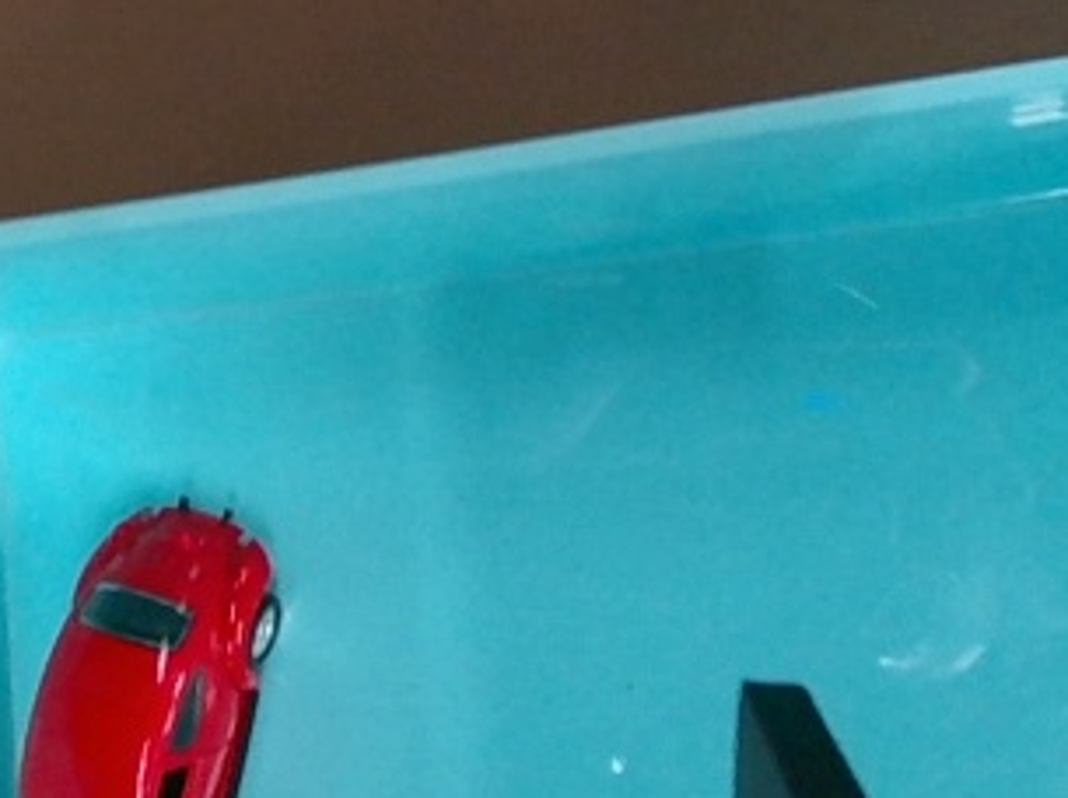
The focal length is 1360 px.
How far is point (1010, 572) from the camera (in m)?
0.254
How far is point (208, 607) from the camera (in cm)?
26.9
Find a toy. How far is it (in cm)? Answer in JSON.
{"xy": [138, 729], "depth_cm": 25.9}
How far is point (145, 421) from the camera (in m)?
0.299
